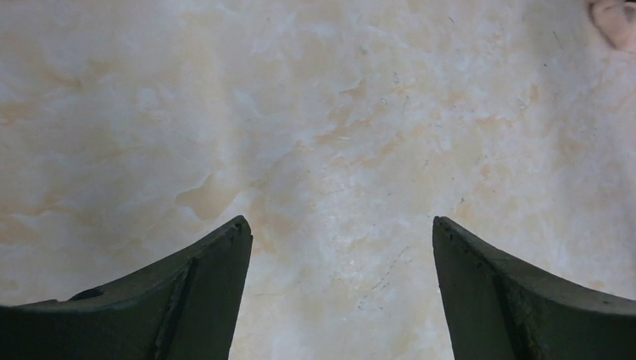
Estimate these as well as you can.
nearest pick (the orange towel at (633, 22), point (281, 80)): point (281, 80)
